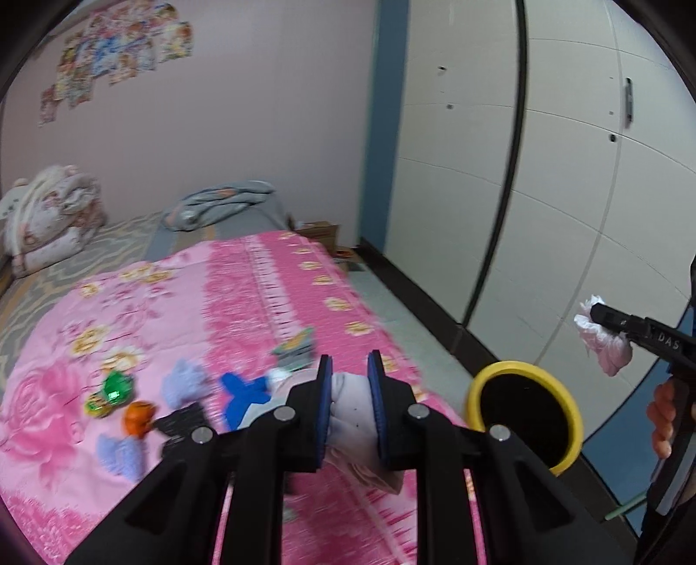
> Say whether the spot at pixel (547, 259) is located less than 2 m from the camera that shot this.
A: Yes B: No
A
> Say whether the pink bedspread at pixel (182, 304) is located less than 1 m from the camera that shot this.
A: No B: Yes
B
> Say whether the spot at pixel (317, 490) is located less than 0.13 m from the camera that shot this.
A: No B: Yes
A
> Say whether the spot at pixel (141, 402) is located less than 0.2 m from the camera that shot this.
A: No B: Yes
A
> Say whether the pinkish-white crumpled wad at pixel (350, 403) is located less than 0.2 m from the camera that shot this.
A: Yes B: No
A
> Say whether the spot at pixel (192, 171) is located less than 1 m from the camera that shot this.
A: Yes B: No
B
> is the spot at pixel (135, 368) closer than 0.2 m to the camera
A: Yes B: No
B
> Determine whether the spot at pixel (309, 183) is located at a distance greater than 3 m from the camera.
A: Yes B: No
B
